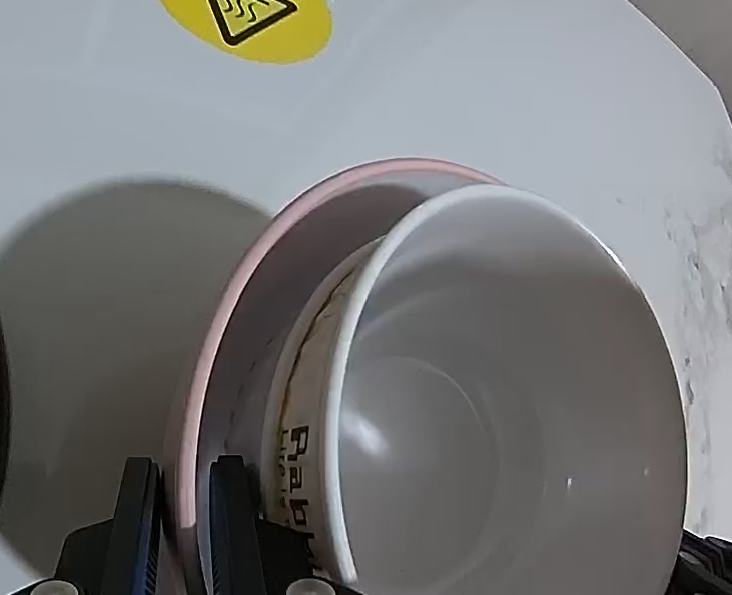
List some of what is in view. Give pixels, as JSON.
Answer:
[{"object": "shallow pink plate", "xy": [228, 340]}]

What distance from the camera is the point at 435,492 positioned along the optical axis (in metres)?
0.168

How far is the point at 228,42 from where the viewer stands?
0.260m

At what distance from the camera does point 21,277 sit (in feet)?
0.578

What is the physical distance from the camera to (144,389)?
189 mm

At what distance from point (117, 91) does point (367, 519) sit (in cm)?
18.2

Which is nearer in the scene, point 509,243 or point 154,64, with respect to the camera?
point 509,243

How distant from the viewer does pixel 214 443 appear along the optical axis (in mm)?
125

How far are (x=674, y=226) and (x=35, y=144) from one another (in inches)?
18.43

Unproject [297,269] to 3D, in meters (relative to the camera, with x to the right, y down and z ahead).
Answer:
(-0.015, -0.006, 0.138)

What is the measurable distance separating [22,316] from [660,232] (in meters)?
0.443

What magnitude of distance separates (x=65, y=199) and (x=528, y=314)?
0.155m

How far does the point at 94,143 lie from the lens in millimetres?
206

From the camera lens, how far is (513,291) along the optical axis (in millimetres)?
165

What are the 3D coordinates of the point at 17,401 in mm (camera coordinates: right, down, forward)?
(-105, 32, 164)

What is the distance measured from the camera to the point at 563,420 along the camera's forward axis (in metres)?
0.174

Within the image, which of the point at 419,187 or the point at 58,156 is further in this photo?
the point at 58,156

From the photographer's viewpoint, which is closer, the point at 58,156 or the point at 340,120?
the point at 58,156
